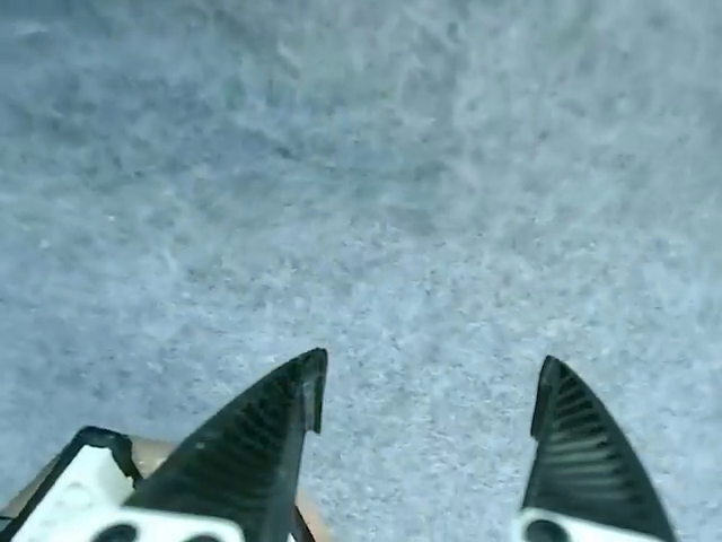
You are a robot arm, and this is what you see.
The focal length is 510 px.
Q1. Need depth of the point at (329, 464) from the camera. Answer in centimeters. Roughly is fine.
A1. 20

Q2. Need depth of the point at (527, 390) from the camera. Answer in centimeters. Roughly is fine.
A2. 19

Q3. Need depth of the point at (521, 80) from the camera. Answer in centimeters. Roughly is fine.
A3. 15

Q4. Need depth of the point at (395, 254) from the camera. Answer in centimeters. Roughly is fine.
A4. 17

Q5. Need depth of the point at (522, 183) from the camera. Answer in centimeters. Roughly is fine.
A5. 16

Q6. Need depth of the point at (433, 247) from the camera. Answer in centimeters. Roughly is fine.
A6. 17

